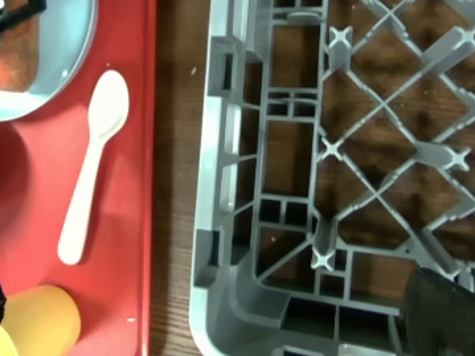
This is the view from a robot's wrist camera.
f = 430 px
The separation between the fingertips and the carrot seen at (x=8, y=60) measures 11.3 inches.
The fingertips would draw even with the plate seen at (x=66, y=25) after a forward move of 11.0 inches.
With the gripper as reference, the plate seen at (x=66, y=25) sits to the left.
